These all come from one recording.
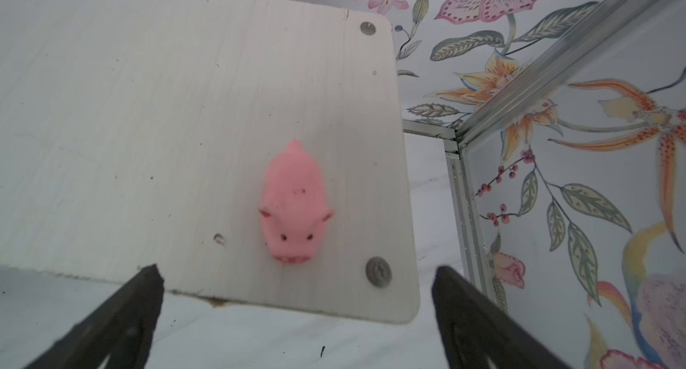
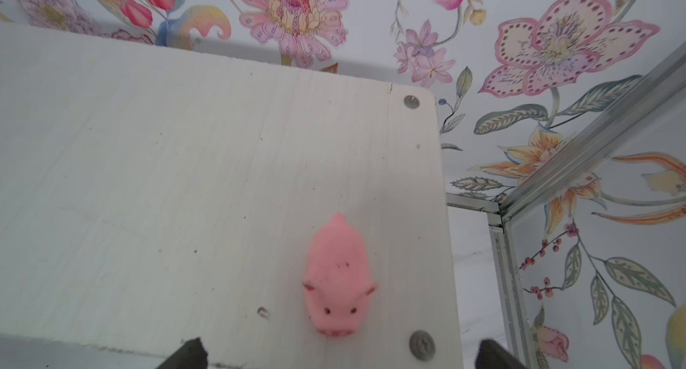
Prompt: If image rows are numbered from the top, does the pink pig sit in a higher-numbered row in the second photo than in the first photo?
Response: yes

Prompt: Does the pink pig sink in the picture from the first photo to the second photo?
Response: yes

